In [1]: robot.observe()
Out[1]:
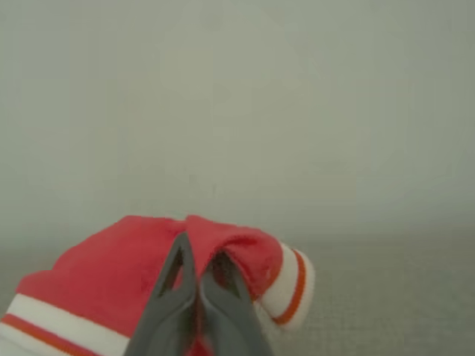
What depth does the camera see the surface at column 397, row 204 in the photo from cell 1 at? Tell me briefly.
Maybe 20.2 inches.
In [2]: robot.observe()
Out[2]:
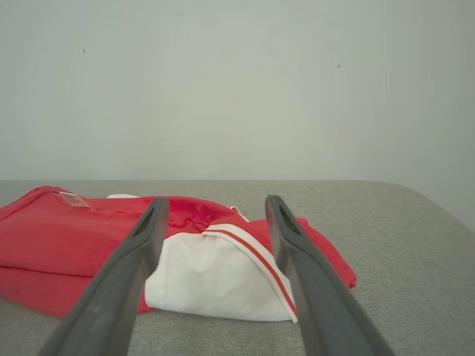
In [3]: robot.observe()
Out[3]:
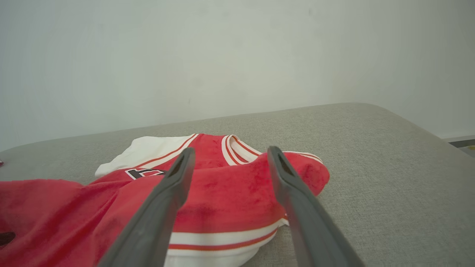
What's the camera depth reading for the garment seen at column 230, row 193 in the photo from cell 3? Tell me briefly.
About 6.1 inches.
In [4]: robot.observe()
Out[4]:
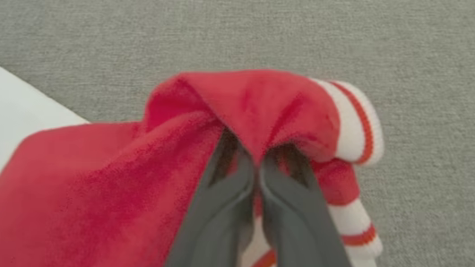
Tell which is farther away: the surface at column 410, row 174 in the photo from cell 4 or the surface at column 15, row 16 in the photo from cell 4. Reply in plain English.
The surface at column 15, row 16 in the photo from cell 4, I'd say.
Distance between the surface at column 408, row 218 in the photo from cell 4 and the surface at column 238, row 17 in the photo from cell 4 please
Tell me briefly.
approx 5.8 inches
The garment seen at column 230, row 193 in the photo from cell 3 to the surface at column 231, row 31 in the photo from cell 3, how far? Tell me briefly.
Estimated: 20.3 inches.
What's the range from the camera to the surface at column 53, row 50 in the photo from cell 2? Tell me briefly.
Around 21.7 inches.
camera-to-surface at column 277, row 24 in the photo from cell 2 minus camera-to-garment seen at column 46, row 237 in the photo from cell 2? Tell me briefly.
12.6 inches farther.
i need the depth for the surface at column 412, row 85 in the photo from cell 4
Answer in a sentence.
The camera is 8.7 inches from the surface at column 412, row 85 in the photo from cell 4.
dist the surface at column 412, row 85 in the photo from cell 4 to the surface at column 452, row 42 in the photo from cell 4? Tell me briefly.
1.9 inches or so.
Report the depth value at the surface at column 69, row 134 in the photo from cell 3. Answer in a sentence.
Its depth is about 26.0 inches.
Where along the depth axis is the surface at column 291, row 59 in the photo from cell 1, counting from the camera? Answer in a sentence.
I'd say 17.7 inches.
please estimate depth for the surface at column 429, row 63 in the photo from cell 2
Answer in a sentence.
Its depth is about 22.8 inches.
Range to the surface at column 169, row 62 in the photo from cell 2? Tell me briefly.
About 22.4 inches.
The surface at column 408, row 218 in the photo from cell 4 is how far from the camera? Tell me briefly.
7.0 inches, roughly.
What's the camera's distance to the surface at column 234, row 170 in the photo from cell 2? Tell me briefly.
Roughly 26.4 inches from the viewpoint.
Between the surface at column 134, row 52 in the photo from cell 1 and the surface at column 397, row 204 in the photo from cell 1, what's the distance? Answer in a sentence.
I'd say 15.6 inches.
